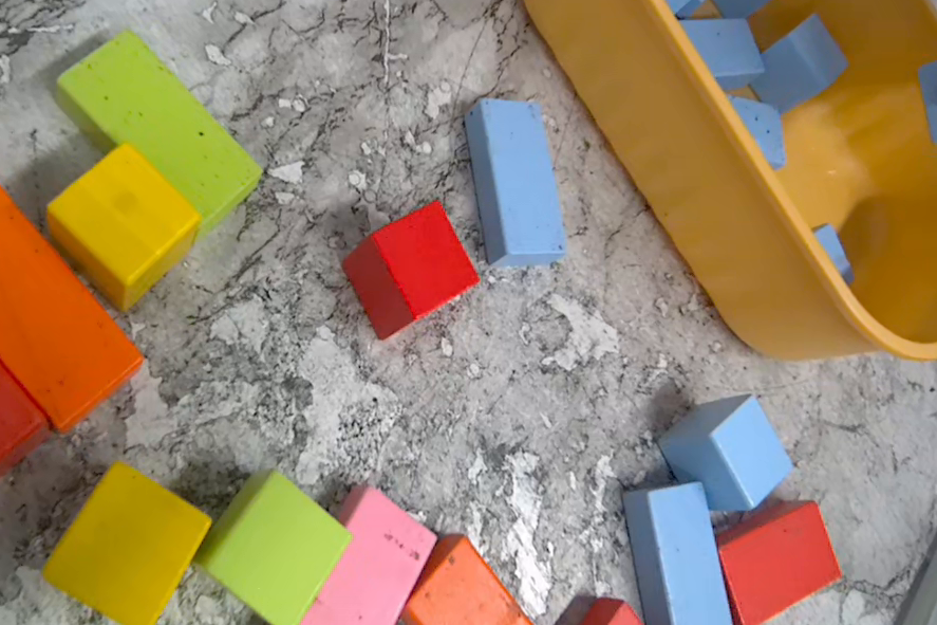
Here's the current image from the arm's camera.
estimated depth of the blue cube located at (x=727, y=452): 25.5 cm
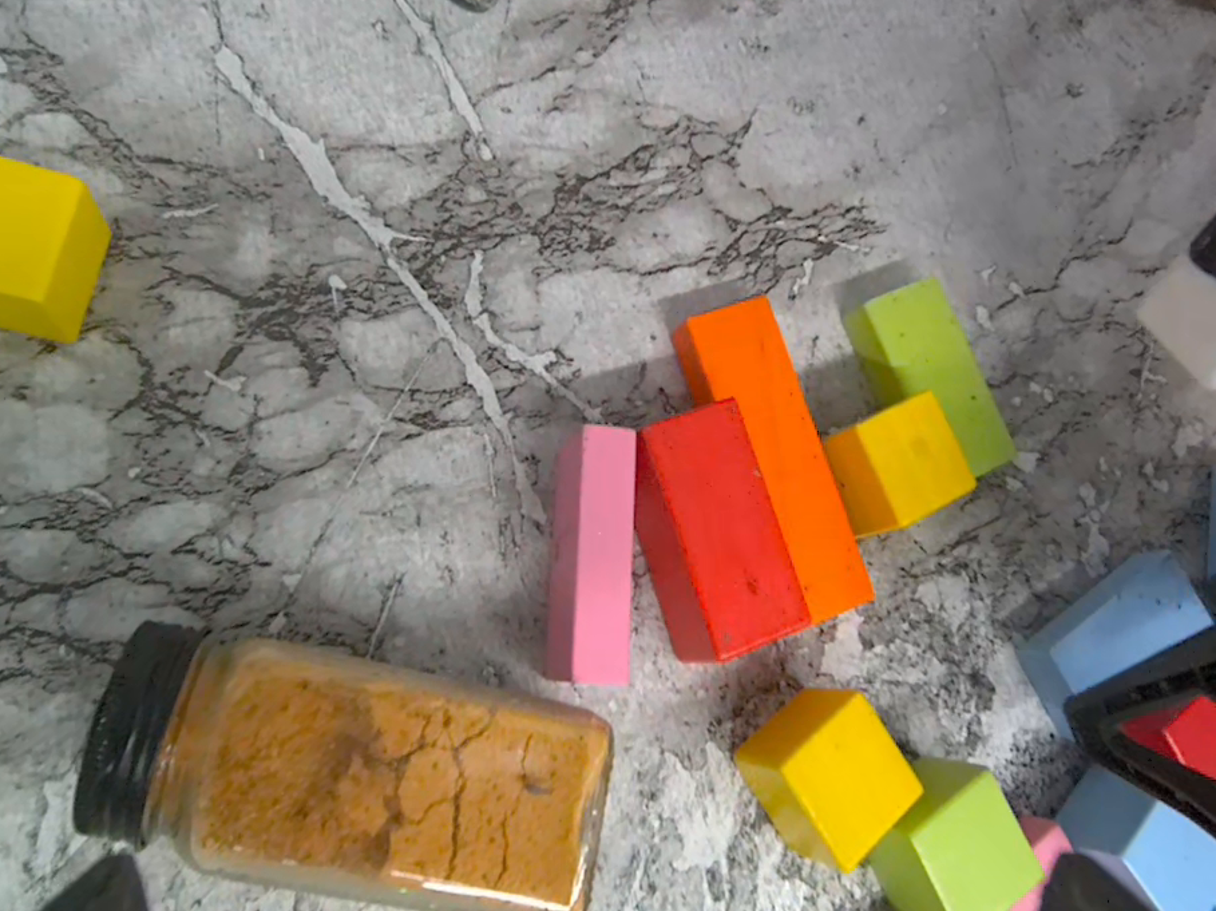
estimated depth of the yellow cube located at (x=7, y=248): 19.8 cm
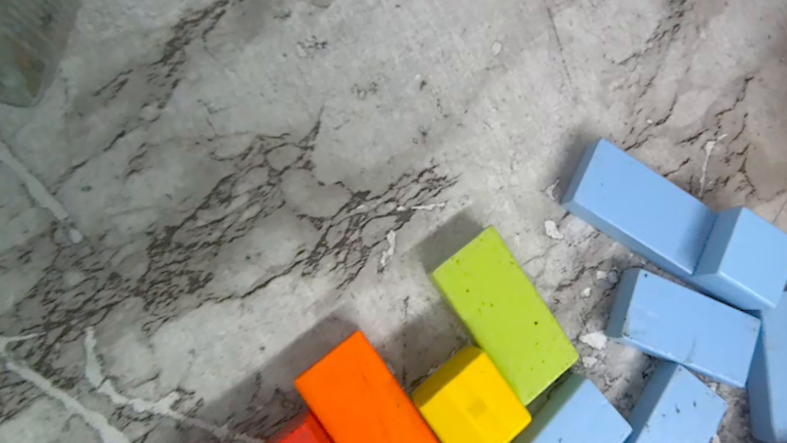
estimated depth of the yellow cube located at (x=473, y=411): 19.3 cm
